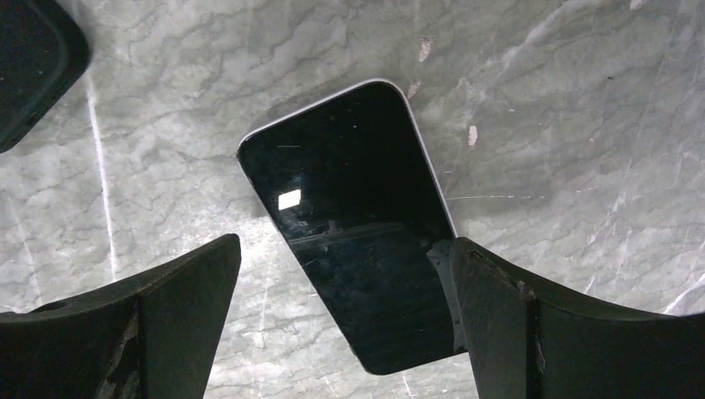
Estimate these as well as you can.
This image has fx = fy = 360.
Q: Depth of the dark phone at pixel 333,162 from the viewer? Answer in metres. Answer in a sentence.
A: The dark phone at pixel 333,162 appears at a camera distance of 0.147 m.
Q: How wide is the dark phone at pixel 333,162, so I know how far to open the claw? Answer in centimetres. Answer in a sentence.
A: The real-world width of the dark phone at pixel 333,162 is close to 6.9 cm.
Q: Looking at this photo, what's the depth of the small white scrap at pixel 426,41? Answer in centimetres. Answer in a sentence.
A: The distance from the camera to the small white scrap at pixel 426,41 is 13.5 cm.
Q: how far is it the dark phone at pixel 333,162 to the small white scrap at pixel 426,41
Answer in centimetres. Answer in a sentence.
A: The vector from the dark phone at pixel 333,162 to the small white scrap at pixel 426,41 has a length of 5.8 cm.
